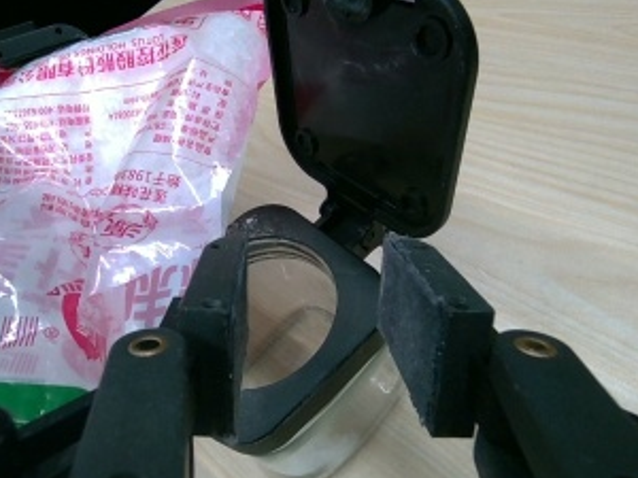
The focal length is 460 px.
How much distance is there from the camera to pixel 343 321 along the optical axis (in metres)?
0.147

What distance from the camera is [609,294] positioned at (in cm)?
21.4

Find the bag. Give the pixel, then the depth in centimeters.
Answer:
(81, 168), 17.0 centimeters

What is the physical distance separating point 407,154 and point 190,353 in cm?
8.8

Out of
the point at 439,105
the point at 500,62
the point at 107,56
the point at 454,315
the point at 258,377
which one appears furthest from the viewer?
the point at 500,62

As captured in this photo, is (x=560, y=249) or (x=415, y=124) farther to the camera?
(x=560, y=249)

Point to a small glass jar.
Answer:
(309, 428)

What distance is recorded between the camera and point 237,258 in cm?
9.0

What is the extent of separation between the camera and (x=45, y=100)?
0.173 metres

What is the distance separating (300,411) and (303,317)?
0.347 ft

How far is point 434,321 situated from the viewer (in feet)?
0.253

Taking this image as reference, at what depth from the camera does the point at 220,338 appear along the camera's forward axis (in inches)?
2.81

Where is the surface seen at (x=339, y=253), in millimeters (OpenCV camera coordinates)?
(7, 5, 164)

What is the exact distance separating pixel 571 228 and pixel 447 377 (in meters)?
0.192

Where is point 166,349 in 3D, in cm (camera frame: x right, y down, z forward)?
(-2.3, 1.6, 6.7)

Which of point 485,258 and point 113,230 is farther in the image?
point 485,258

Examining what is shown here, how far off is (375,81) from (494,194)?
15.3 cm

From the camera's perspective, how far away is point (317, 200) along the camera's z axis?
0.284m

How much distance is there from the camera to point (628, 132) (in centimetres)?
26.2
